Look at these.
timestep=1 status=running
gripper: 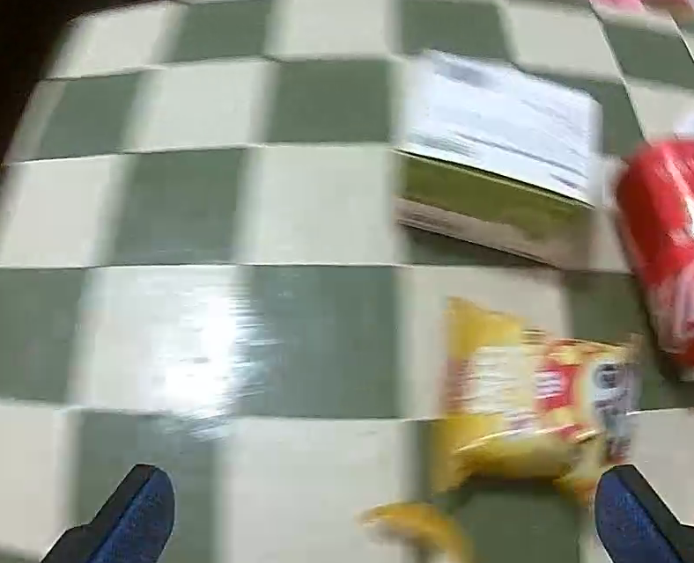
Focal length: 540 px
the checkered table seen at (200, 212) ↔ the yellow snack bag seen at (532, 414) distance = 19.0 cm.
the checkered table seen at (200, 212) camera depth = 27.5 cm.
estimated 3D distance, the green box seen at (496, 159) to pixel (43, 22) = 126.2 cm.
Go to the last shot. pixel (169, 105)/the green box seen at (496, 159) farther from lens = Pixel (169, 105).
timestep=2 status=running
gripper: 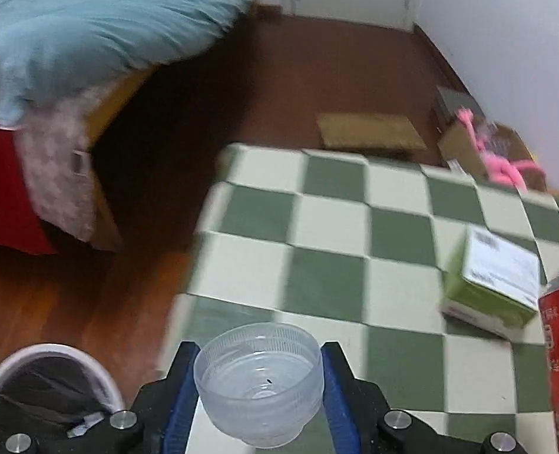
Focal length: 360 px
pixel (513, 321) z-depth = 27.2 cm.
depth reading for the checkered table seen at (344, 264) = 34.8 cm.
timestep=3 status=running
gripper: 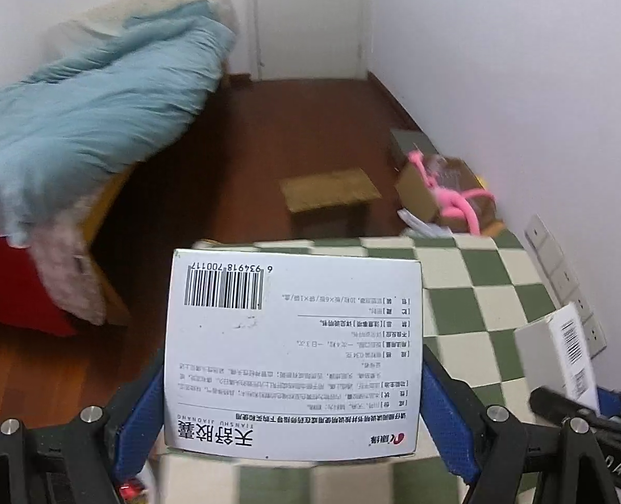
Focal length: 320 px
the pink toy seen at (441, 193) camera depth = 96.5 cm.
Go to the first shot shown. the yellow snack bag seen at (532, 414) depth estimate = 18.7 cm.
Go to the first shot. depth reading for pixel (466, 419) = 19.4 cm.
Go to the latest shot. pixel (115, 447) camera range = 5.7 cm.
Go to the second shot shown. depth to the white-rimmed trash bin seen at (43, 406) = 45.9 cm.
